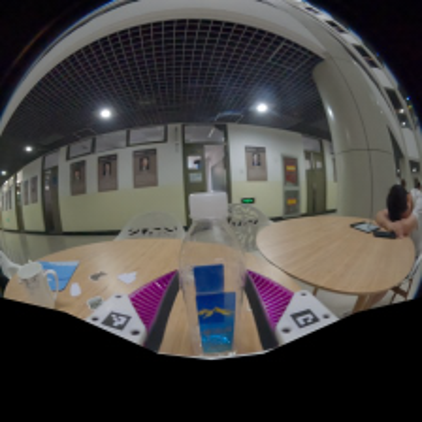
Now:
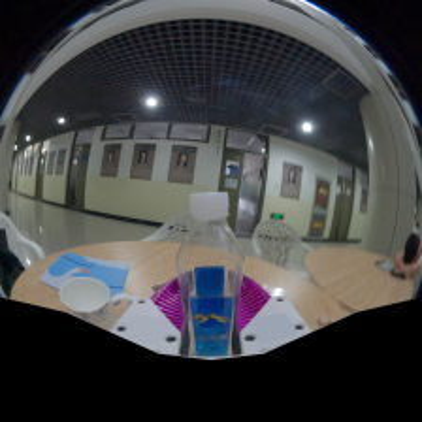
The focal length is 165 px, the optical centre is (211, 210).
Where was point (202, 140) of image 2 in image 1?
[161, 140]
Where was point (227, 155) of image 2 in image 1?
[187, 151]
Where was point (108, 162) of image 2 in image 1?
[76, 181]
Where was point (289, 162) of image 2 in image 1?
[250, 146]
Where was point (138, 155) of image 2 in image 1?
[102, 167]
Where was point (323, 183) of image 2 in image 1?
[289, 160]
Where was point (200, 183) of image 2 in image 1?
[165, 183]
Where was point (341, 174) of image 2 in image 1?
[308, 148]
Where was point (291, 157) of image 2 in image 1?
[251, 140]
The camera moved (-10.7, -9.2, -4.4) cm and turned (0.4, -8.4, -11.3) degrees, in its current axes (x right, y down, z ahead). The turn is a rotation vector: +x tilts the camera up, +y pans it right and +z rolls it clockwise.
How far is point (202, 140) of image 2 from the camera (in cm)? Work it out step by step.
In image 1: (161, 140)
Lens distortion: too large to triangulate
Depth by eye ≈ 370.2 cm
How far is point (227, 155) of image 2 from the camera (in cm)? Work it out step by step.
In image 1: (187, 151)
Lens distortion: small
Without the rotation = (187, 151) rotated by (-0.4, 8.4, 11.3) degrees = (223, 151)
Parallax in x = 223 - 227 = -4 px, too small to triangulate
Depth by eye ≈ 377.5 cm
